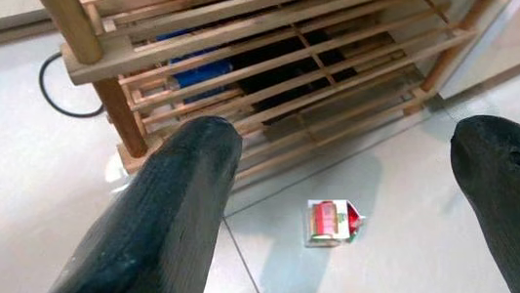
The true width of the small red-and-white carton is 105 mm.
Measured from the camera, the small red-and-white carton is 693 mm away.
